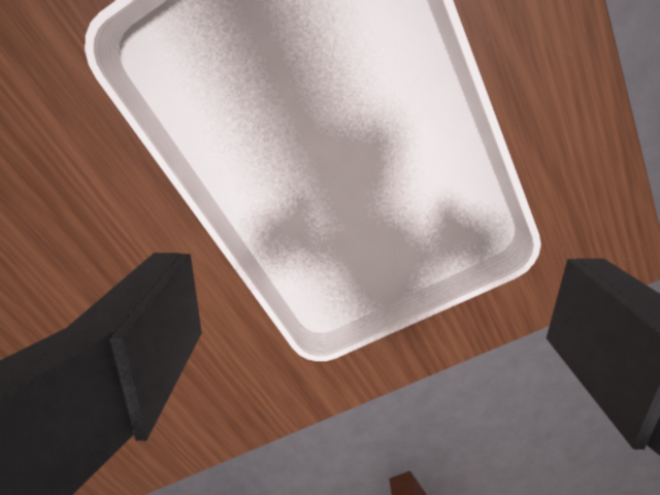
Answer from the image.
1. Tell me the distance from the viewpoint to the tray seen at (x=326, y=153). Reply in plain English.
The camera is 26.8 centimeters from the tray seen at (x=326, y=153).
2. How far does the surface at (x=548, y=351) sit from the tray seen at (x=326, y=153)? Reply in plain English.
Just about 136.8 centimeters.
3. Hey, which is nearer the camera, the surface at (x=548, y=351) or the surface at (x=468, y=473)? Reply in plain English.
The surface at (x=548, y=351) is the nearer one.
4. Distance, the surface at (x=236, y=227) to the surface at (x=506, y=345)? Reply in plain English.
About 128.4 centimeters.
